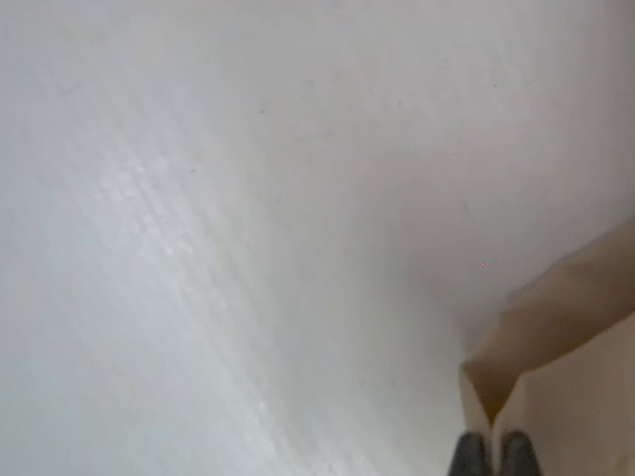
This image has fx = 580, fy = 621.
Q: Quick one: depth of the surface at (293, 27)?
(1) 46.1 cm
(2) 95.0 cm
(3) 22.4 cm
(4) 10.9 cm
A: (4)
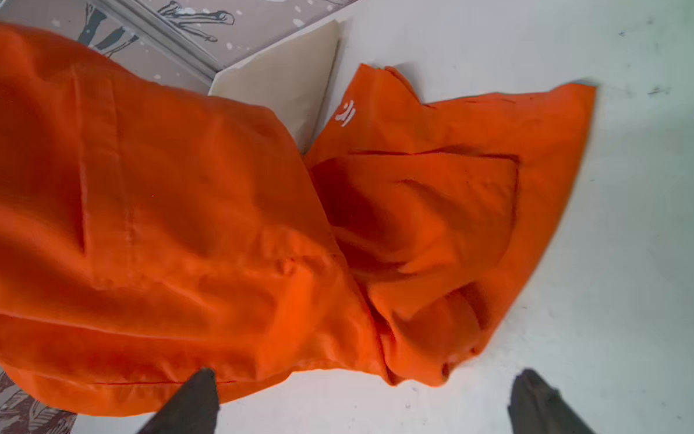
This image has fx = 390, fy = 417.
Q: Quick one: depth of the surface at (34, 85)?
(1) 19.0 cm
(2) 4.2 cm
(3) 8.9 cm
A: (1)
